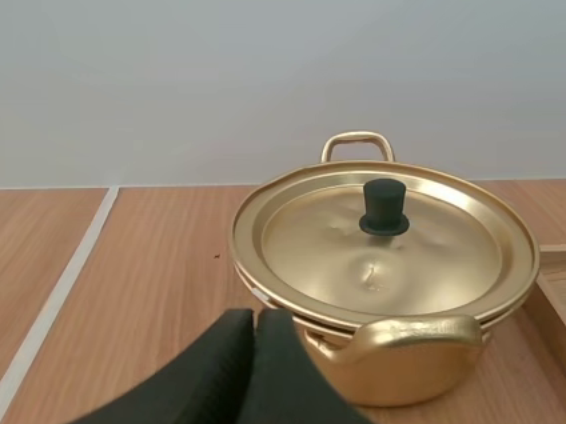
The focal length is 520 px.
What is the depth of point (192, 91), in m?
0.455
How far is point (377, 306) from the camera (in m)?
0.244
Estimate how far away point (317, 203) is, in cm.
32.8
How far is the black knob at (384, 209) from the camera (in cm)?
29.7
